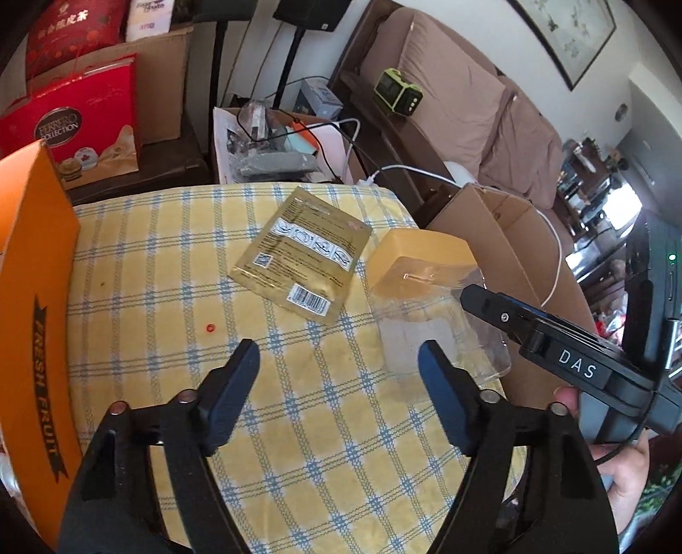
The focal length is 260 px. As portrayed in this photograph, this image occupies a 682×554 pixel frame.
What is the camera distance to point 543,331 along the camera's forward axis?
0.300ft

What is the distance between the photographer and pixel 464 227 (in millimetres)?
313

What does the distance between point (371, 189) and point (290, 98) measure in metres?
0.80

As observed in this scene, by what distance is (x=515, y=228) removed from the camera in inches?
17.94

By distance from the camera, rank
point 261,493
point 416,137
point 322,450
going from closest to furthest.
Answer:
1. point 261,493
2. point 322,450
3. point 416,137

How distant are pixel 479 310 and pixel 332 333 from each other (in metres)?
0.11

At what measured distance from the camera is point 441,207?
0.42 meters

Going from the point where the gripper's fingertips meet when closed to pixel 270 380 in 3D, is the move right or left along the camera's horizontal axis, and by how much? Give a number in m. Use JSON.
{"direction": "left", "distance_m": 0.045}

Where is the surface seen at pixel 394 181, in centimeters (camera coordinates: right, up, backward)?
(11.4, 19.1, -51.0)

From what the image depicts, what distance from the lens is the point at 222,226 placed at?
0.20 m

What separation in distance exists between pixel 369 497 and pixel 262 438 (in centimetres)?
8.8

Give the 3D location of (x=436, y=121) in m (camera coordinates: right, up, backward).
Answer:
(0.311, 0.487, -0.694)

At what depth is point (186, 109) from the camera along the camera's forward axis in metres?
0.63

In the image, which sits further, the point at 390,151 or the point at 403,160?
the point at 390,151

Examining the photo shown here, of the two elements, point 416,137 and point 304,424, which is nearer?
point 304,424

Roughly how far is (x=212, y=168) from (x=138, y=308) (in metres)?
0.43

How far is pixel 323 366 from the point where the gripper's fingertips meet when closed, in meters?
0.06

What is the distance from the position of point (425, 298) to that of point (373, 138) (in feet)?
1.61

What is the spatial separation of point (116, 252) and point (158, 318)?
2.84 inches

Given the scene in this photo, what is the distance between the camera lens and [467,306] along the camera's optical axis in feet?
0.49

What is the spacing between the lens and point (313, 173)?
56.1 centimetres

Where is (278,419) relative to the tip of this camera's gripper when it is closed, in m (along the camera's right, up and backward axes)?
(-0.039, -0.059, -0.018)

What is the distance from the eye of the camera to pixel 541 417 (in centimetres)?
5.6

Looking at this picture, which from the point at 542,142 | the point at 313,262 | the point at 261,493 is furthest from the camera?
the point at 542,142

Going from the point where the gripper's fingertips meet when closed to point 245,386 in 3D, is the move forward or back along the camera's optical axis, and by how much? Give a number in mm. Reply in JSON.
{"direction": "back", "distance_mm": 44}

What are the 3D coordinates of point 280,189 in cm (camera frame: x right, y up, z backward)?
(-5.8, 8.5, -24.8)

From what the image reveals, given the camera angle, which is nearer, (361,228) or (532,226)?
(361,228)
